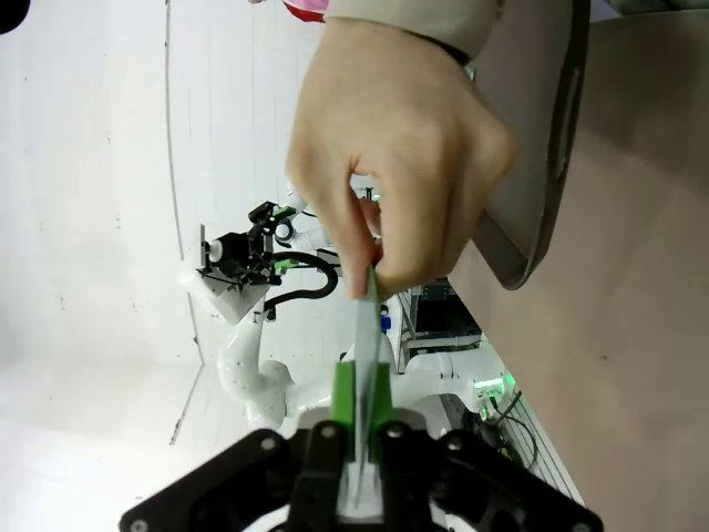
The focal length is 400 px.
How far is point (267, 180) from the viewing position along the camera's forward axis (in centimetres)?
303.0

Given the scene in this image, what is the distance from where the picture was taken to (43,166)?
2702 mm

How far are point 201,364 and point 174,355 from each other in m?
0.293

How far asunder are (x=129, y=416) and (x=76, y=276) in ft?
4.726

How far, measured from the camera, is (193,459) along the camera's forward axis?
2.885m

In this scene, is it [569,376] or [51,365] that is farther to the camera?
[51,365]

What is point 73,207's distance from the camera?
2.915 meters

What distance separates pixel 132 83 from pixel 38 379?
10.728 feet

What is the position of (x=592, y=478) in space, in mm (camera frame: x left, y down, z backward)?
(-317, 269, -410)

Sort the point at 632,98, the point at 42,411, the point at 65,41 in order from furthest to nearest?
the point at 42,411
the point at 65,41
the point at 632,98

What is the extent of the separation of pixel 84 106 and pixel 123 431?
9.377 ft

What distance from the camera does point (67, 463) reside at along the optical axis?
255.7 centimetres

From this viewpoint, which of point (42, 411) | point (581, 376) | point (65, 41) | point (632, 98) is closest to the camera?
point (632, 98)

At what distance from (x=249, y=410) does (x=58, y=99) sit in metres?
3.253

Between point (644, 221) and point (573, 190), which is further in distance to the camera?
point (573, 190)

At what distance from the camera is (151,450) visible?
2892 millimetres

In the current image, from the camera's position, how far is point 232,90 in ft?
8.762

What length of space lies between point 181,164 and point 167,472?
251.4cm

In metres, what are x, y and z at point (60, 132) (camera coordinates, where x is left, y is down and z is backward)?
(2.527, -1.236, -2.591)

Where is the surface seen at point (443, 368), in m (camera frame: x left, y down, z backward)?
(-0.229, 0.235, -0.969)

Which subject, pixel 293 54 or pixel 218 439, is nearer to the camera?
pixel 293 54

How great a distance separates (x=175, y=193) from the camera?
2.979m

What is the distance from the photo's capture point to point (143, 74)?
2.501m
